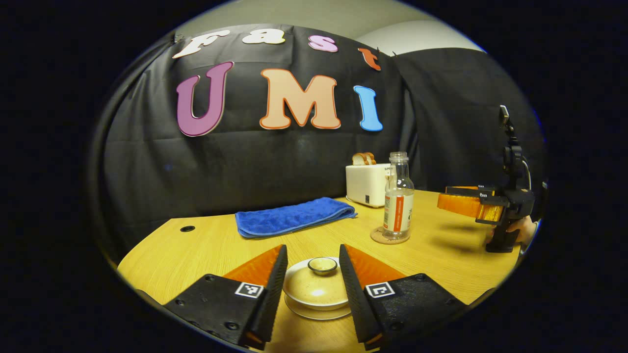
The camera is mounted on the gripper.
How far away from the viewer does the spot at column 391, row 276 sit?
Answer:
0.077 m
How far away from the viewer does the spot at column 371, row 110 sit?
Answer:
0.684 m
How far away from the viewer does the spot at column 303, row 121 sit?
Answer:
0.591 m
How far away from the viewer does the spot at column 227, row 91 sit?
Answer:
0.452 m
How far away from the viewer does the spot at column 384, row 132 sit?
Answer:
0.719 m
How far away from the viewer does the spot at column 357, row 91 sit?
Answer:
0.651 m
